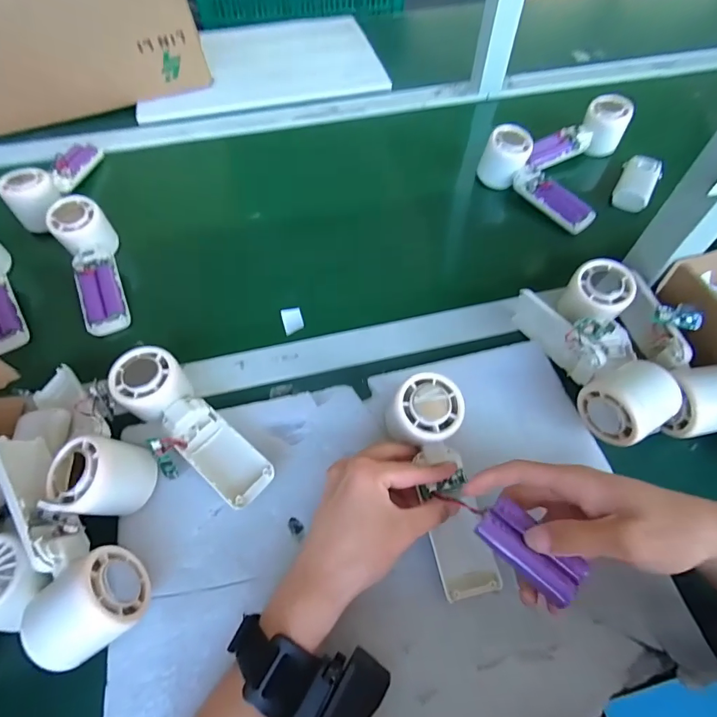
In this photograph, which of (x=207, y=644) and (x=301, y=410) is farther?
(x=301, y=410)

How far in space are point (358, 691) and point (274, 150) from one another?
2.877ft

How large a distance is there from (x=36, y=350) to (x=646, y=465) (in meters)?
0.613

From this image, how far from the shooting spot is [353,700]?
26.1cm

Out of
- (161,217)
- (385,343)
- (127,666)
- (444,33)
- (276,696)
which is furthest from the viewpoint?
(444,33)

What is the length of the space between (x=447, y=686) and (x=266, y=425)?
0.236 meters

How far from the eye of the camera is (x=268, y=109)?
68.1 centimetres

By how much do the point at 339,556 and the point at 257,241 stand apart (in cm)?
78.8

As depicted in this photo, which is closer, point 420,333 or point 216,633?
point 216,633

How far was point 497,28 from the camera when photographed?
0.612 m

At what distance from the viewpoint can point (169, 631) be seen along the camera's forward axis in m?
0.299

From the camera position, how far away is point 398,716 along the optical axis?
0.277m

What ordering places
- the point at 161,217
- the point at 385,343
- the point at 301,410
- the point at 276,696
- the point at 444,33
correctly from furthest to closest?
the point at 444,33 → the point at 161,217 → the point at 385,343 → the point at 301,410 → the point at 276,696

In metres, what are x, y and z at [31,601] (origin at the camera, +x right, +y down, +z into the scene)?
(-0.217, 0.161, 0.282)

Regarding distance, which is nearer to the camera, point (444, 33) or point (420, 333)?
point (420, 333)

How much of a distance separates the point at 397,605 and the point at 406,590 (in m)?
0.011

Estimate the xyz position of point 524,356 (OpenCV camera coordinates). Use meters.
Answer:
(0.165, -0.002, 0.422)

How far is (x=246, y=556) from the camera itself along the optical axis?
1.077ft

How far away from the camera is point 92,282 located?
462mm

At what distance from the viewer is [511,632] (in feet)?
0.972

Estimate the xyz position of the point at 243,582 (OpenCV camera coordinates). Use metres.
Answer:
(-0.087, 0.168, 0.319)

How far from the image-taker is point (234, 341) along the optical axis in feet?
3.171

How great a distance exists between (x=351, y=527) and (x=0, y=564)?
0.780ft
